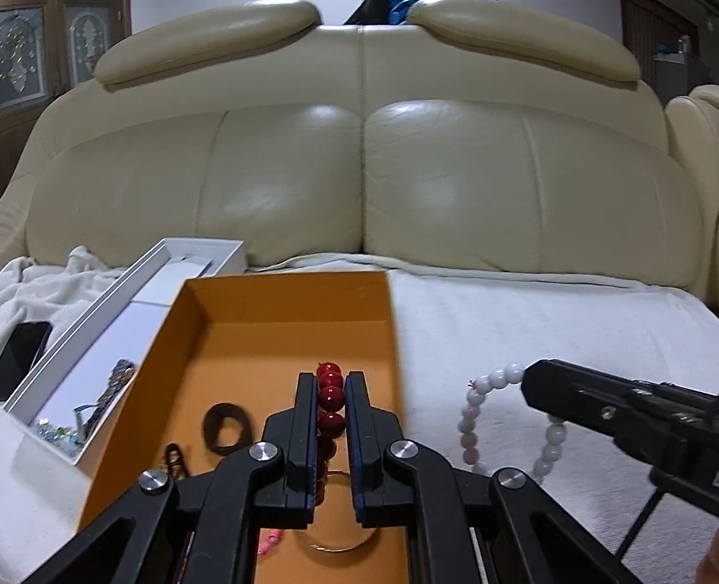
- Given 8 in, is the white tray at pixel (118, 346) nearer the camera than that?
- No.
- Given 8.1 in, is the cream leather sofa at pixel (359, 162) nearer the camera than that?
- No.
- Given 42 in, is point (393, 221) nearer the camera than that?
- Yes.
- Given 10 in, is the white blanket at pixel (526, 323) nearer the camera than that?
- No.
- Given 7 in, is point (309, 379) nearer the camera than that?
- Yes.
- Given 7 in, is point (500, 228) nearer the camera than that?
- No.
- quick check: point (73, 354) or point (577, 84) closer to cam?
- In this photo, of point (73, 354) and point (577, 84), the one closer to the camera is point (73, 354).
